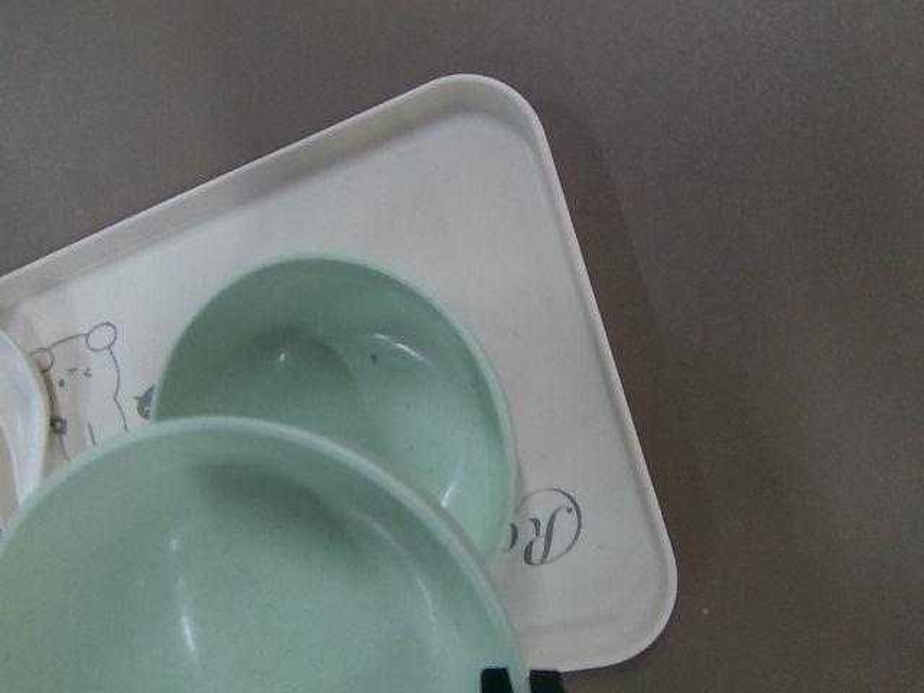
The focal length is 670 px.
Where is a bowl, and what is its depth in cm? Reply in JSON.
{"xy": [325, 345], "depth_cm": 26.1}
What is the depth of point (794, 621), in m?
0.229
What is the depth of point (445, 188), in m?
0.261
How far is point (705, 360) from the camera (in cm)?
23.5
